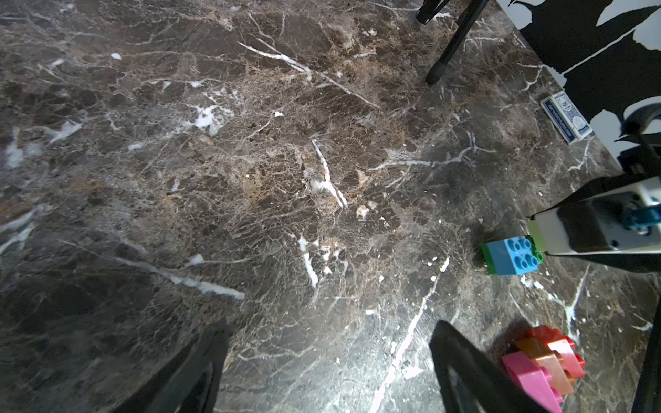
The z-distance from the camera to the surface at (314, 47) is 0.28 m.
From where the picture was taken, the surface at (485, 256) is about 0.25 m away.
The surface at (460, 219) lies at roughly 0.27 m from the camera.
